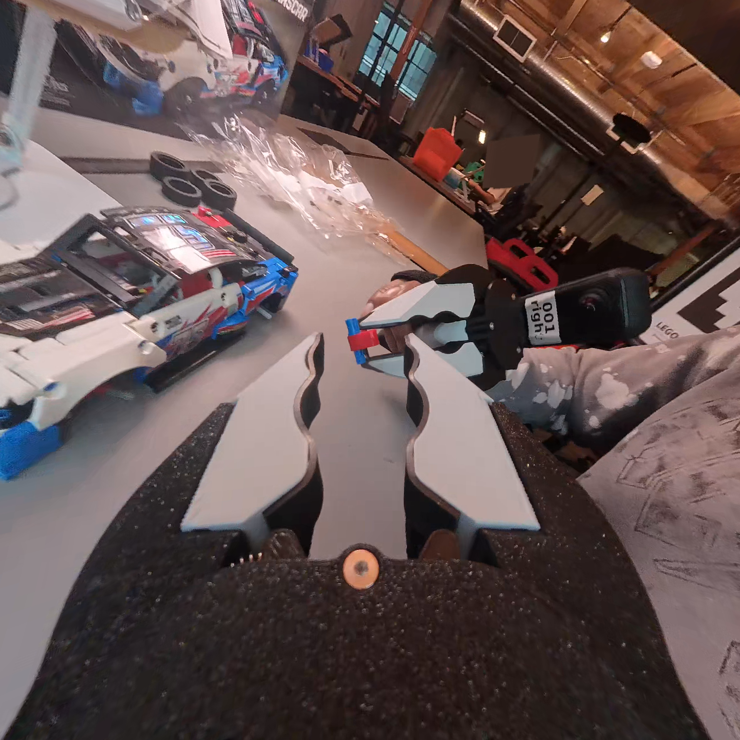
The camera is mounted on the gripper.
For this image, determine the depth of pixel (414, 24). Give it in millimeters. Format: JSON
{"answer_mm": 4484}

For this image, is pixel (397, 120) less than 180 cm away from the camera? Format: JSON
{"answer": false}

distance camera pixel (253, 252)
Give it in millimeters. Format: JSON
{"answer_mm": 310}

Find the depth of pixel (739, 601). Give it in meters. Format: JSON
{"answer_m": 0.166}

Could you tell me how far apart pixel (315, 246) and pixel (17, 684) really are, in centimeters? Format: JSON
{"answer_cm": 50.9}

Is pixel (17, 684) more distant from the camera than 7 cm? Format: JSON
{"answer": true}

